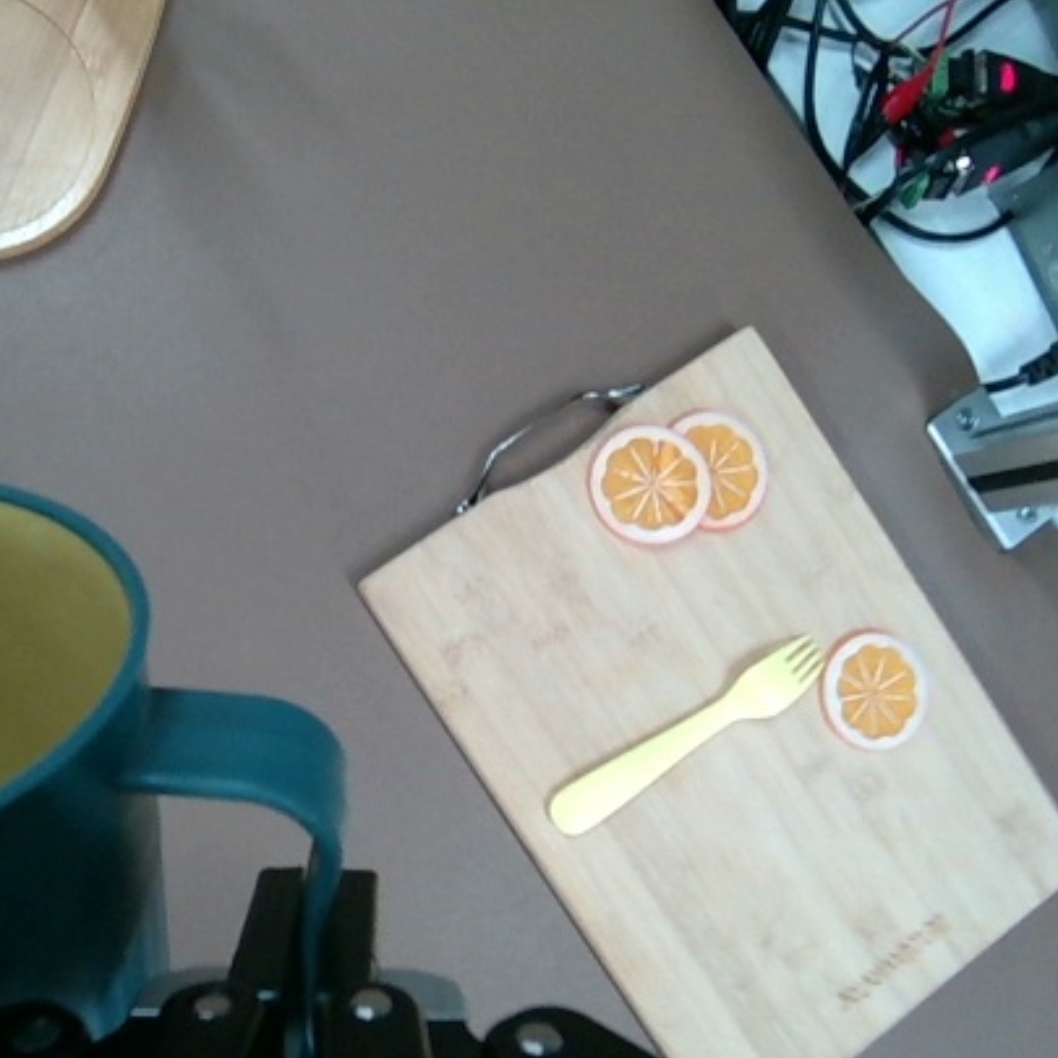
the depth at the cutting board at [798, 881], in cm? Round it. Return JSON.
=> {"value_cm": 49}
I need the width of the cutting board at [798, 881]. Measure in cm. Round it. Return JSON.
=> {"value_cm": 24}
